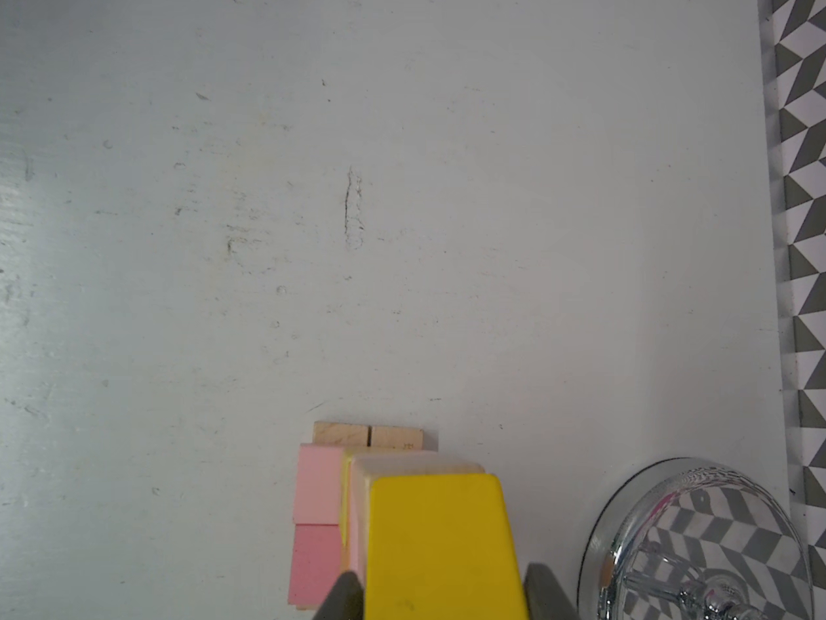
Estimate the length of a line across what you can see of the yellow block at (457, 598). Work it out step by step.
Real span ≈ 3.0 cm
Edges: (365, 598), (524, 598)
Apparent span = 524 − 365 = 159 px
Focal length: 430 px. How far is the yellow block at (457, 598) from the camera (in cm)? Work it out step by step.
Depth = focal length × real span / apparent span = 430 × 3.0 / 159 = 8.1 cm
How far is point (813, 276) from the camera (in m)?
0.306
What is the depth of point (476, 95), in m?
0.262
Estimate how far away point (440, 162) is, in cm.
25.0
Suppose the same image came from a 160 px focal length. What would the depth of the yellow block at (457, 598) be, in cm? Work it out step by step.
Depth = focal length × real span / apparent span = 160 × 3.0 / 159 = 3.0 cm
